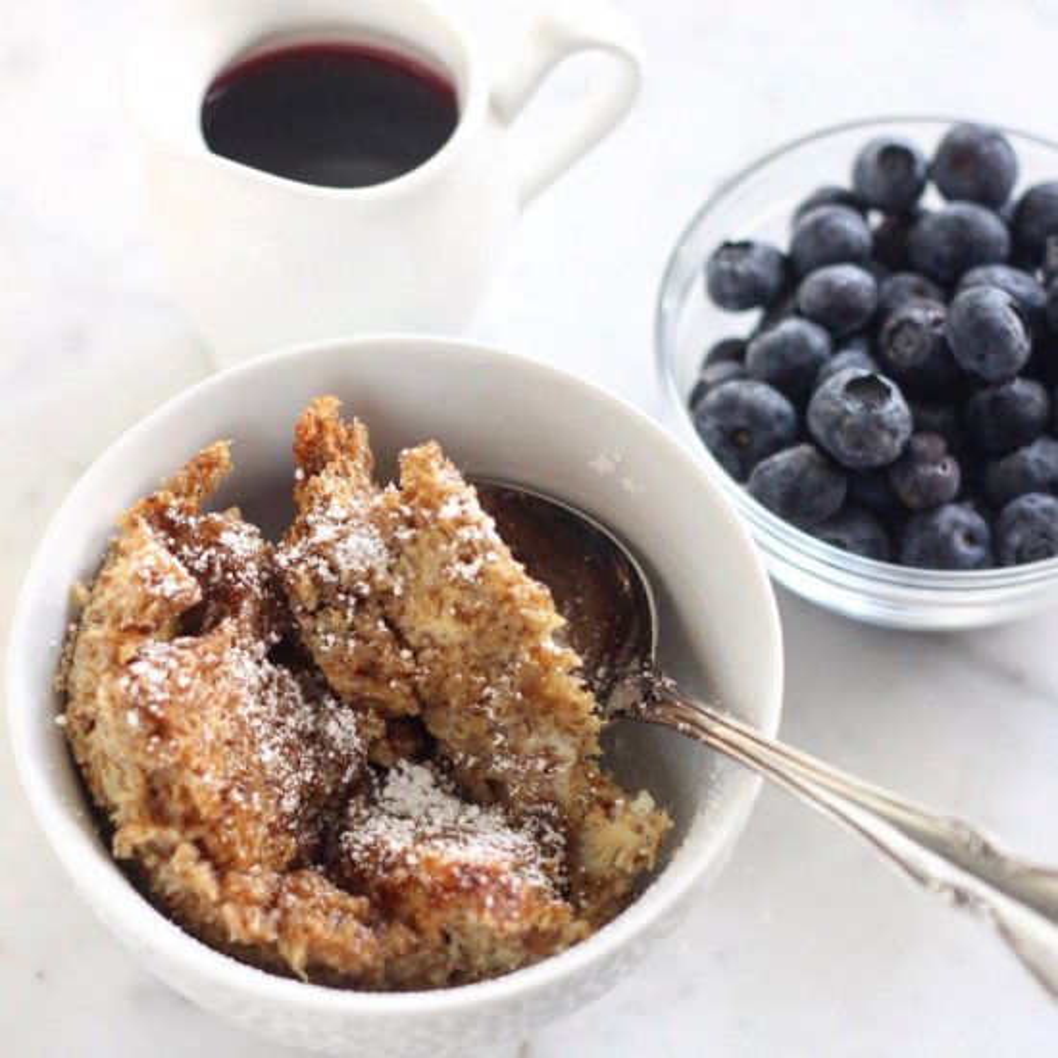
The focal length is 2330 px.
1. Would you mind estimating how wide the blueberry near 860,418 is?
~0.016 m
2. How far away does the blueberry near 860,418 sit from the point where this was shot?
~0.360 m
